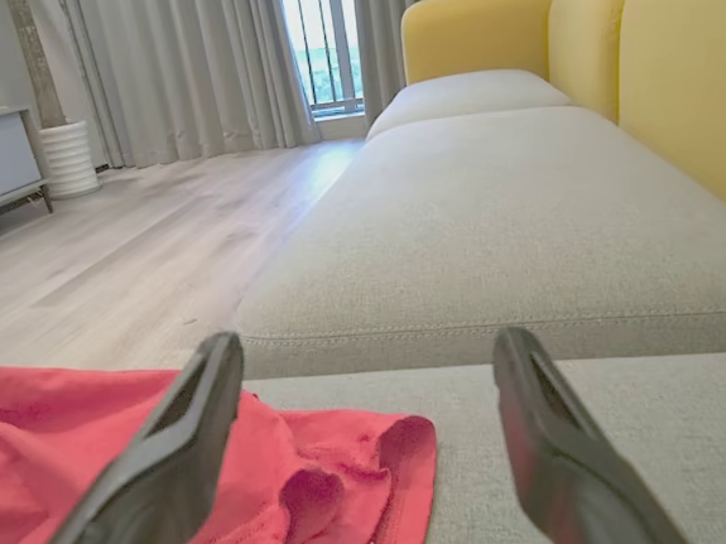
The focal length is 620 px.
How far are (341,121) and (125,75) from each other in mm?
1312

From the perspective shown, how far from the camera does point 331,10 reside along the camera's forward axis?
3590 mm

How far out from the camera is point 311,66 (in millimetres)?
3722

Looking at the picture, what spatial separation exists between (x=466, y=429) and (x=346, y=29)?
11.848ft

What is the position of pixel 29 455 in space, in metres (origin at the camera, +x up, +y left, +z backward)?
(-0.080, 0.145, -0.264)

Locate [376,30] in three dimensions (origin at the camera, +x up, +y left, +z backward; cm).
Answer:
(130.8, -7.5, -343.7)

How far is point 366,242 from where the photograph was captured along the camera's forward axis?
68.3 centimetres

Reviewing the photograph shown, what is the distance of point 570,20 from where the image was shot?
1.96m

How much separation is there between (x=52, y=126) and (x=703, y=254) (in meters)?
3.33

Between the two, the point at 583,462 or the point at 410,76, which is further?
the point at 410,76

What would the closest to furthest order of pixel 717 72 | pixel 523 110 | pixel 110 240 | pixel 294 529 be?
1. pixel 294 529
2. pixel 717 72
3. pixel 523 110
4. pixel 110 240

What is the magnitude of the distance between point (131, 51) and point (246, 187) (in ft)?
4.82

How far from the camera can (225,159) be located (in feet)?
11.79

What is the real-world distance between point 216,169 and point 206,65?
0.73 m

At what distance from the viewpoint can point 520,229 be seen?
2.107 feet

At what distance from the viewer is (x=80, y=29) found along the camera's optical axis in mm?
3617

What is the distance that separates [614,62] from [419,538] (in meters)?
1.50

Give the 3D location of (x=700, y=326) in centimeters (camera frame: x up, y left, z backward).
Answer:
(-4.4, -27.0, -49.6)

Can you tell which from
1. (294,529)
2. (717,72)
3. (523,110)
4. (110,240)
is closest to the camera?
(294,529)

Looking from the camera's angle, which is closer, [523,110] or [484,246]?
[484,246]

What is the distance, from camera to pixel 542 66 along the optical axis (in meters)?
2.52

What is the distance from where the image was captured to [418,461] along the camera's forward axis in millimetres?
289
